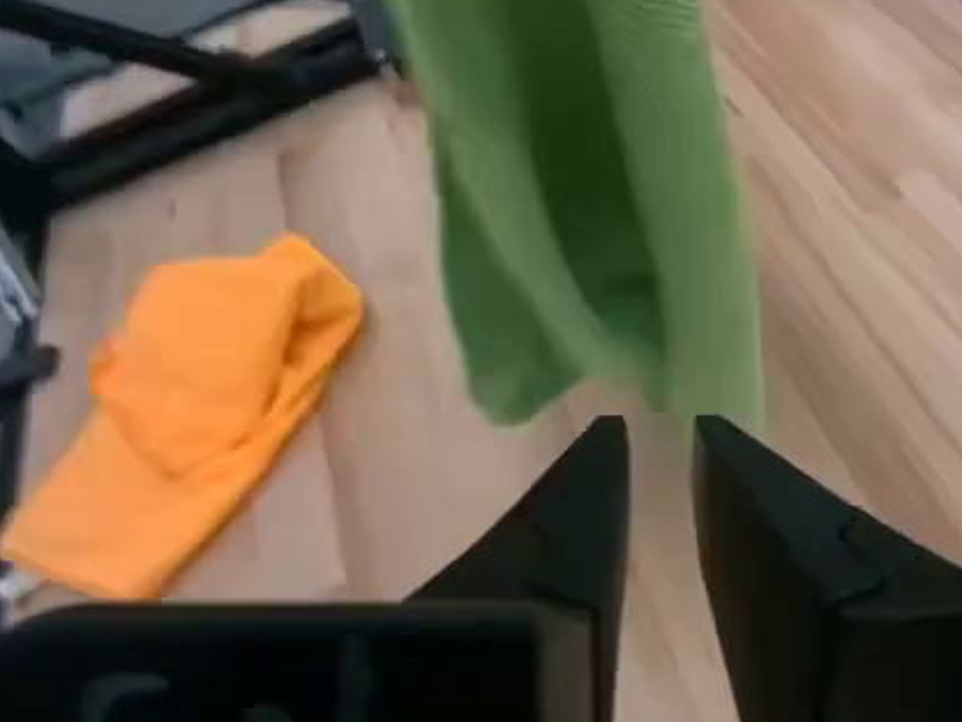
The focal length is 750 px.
What's the real length of the yellow cloth, longest dimension? Tell me briefly.
Answer: Around 24.2 cm long.
How far off is the yellow cloth from whoever took this picture? Tell me briefly.
Answer: Estimated at 43.9 cm.
